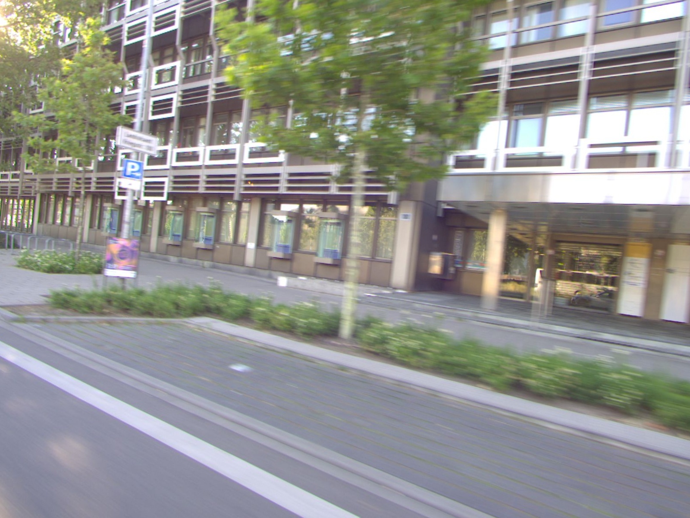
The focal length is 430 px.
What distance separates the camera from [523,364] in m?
5.49

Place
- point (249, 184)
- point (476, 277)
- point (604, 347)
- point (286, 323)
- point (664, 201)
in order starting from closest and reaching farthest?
point (286, 323) < point (664, 201) < point (604, 347) < point (476, 277) < point (249, 184)

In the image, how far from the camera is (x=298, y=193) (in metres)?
16.3

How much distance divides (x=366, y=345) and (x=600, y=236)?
11.6 meters

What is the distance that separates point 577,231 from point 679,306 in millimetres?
3621

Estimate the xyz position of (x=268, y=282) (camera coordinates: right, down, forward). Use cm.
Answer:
(-313, 93, 1744)

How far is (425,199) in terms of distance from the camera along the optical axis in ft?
49.1

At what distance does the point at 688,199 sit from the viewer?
8103mm

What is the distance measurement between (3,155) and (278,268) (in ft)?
131

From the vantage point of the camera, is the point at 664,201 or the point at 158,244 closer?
the point at 664,201

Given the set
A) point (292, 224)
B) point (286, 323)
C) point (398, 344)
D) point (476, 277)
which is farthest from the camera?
point (292, 224)

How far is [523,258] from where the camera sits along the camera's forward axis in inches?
644

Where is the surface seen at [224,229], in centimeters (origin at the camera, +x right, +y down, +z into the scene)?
(-574, -136, 2042)

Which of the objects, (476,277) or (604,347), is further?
(476,277)

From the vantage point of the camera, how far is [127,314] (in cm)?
808

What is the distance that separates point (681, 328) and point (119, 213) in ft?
88.5

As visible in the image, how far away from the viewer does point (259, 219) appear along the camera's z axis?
62.4ft

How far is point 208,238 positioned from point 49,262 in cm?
817

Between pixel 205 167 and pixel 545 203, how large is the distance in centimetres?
1521

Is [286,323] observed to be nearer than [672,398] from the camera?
No

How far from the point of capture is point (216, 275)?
59.1 ft

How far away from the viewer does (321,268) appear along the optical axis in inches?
666

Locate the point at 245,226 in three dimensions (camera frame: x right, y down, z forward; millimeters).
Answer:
(-4618, -1448, 19765)
